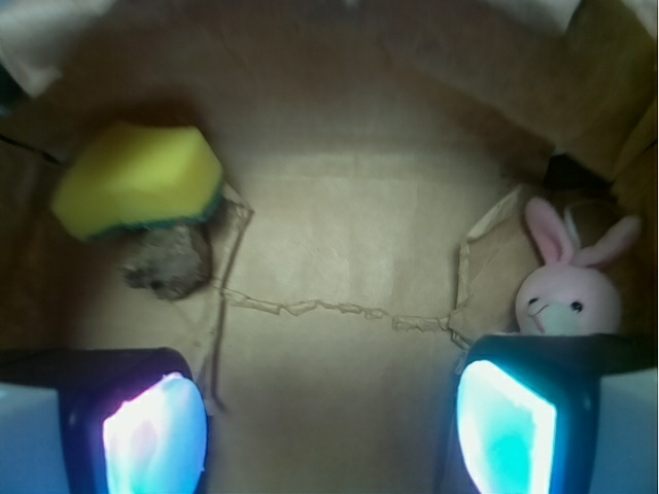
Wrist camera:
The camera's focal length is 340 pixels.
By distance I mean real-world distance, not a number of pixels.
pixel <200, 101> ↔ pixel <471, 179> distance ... 0.130 m.
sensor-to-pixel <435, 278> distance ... 0.153 m.
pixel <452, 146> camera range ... 0.159 m.
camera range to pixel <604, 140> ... 0.095 m.
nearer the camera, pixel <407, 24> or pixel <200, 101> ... Pixel <407, 24>.
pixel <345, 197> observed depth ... 0.161 m.
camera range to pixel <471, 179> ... 0.159 m.
